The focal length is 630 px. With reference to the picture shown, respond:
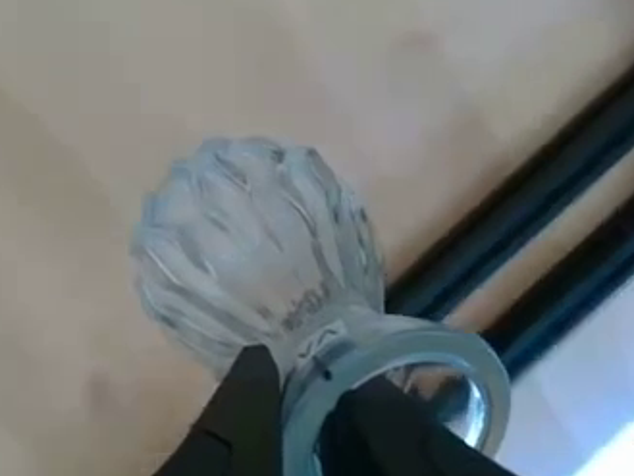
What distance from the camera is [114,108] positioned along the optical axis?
22.1cm

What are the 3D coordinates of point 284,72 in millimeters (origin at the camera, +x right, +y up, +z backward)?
(-13, 63, -242)

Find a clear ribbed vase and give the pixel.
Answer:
(253,266)

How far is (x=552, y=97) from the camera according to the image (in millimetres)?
289

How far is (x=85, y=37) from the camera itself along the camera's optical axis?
213mm

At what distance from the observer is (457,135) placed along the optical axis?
0.906 ft

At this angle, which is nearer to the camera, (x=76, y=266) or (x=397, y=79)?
(x=76, y=266)

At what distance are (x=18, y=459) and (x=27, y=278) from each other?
3.05 inches

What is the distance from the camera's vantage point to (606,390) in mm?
343

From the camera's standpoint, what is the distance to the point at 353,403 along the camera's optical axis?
8.2cm

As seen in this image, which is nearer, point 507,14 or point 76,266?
point 76,266

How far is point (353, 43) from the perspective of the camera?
250 millimetres

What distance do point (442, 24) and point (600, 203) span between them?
0.383 ft

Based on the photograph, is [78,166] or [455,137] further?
[455,137]

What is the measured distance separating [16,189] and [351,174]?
0.429 ft

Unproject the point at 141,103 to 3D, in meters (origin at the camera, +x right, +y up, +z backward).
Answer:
(-0.064, 0.049, -0.225)

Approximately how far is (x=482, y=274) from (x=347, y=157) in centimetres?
7.8

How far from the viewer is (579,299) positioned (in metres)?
0.302
